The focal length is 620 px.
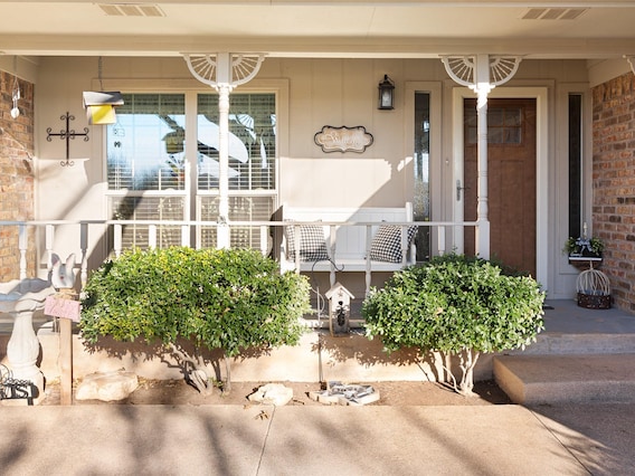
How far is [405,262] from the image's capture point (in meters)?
5.09

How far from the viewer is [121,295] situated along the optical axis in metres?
4.40

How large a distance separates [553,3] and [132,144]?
415 cm

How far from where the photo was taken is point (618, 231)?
19.2 ft

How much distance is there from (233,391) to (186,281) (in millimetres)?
965

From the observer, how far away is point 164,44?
5.19 meters

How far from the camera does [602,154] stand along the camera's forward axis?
6124 millimetres

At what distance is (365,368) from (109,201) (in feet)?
10.6

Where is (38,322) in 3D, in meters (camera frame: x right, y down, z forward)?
(-2.42, 0.73, 5.45)

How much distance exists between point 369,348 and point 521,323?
3.90ft

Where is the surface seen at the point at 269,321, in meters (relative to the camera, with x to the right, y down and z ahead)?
(-0.34, 0.59, 4.41)

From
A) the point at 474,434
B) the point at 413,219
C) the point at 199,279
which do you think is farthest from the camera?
the point at 413,219

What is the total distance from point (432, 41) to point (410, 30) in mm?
292

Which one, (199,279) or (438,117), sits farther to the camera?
(438,117)

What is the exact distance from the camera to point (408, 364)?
487cm

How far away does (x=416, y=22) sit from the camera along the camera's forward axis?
189 inches

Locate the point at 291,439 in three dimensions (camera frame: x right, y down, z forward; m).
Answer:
(-0.15, 1.18, 3.65)

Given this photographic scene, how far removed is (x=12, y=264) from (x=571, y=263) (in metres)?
5.53

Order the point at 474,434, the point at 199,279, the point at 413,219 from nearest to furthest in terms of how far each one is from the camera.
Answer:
the point at 474,434 < the point at 199,279 < the point at 413,219

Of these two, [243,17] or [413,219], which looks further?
[413,219]

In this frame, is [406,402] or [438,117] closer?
[406,402]

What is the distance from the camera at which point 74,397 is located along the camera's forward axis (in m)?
4.62

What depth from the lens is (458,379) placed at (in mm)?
4883
